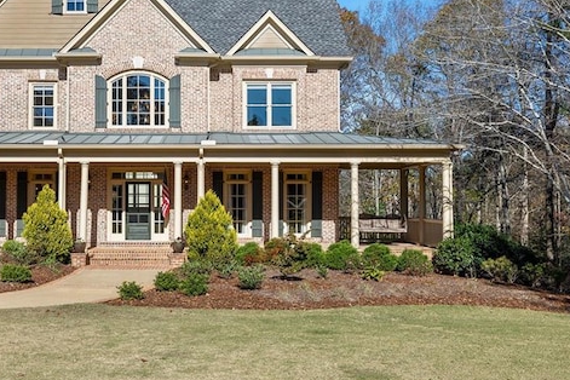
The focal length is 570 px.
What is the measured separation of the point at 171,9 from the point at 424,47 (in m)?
12.1

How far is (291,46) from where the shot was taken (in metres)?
20.9

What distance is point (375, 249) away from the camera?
672 inches

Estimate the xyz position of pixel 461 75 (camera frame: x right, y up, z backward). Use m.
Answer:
(5.80, 3.77, -18.87)

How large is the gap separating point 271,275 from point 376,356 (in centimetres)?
762

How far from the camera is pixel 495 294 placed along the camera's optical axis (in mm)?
14063

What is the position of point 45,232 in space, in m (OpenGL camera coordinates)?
(-7.13, -1.28, -16.65)

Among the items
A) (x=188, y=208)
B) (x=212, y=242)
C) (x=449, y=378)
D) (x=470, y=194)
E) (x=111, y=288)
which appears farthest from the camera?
(x=470, y=194)

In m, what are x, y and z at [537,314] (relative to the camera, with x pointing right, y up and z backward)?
(5.34, -2.62, -12.38)

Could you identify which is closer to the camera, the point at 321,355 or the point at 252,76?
the point at 321,355

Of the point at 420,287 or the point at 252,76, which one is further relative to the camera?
the point at 252,76

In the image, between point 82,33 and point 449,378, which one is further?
point 82,33

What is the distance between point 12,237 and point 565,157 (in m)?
18.1

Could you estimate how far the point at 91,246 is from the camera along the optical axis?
19446 millimetres

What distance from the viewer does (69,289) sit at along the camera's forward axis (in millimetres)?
13467

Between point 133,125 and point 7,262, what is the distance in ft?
21.3

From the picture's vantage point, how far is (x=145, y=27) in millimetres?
19702

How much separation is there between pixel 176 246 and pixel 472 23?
11246 mm

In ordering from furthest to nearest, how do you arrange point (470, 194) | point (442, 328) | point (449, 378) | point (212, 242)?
point (470, 194) > point (212, 242) > point (442, 328) > point (449, 378)

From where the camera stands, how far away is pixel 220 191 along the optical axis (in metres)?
20.5

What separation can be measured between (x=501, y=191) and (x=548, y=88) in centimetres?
1199

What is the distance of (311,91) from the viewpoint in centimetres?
2122

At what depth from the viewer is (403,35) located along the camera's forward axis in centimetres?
3532
